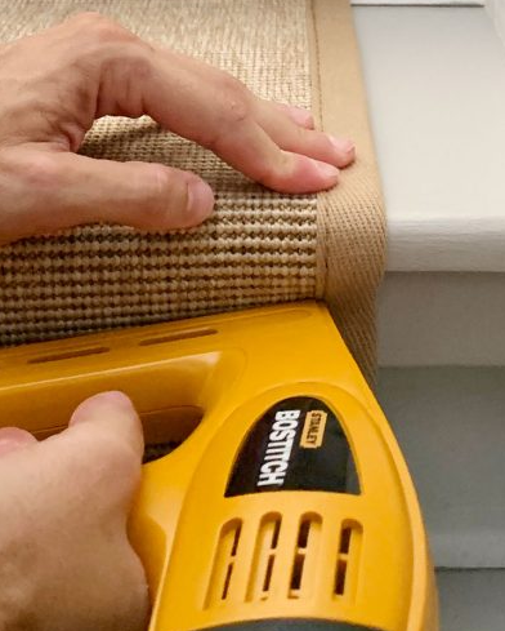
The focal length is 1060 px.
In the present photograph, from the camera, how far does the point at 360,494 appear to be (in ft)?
1.52

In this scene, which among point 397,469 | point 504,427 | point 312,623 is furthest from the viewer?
point 504,427

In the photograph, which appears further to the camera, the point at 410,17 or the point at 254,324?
the point at 410,17

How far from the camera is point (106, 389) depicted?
580 mm

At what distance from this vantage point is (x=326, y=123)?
2.36ft

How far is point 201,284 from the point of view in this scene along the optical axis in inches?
24.2

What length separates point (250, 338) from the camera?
23.2 inches

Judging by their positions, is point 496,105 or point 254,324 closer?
point 254,324

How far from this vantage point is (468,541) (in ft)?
2.58

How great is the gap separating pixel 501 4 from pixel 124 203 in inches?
19.3

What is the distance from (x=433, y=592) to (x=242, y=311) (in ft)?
0.74

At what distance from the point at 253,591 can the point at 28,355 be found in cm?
24

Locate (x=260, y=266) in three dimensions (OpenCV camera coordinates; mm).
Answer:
(5, -28, 614)

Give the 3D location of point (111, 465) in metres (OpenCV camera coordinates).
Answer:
(-0.07, 0.07, 0.50)

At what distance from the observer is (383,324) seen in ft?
2.16

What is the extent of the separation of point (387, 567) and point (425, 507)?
14.9 inches

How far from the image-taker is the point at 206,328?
1.98 feet

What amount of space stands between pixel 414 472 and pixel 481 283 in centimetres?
19

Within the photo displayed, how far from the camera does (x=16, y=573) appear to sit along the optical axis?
1.46ft

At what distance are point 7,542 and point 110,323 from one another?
0.64 feet

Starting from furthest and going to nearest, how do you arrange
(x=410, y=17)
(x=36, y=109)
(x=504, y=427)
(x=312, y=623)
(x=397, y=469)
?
(x=410, y=17), (x=504, y=427), (x=36, y=109), (x=397, y=469), (x=312, y=623)

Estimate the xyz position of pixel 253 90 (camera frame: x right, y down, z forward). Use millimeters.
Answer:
(0, -158, 763)

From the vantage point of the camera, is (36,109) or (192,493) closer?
(192,493)
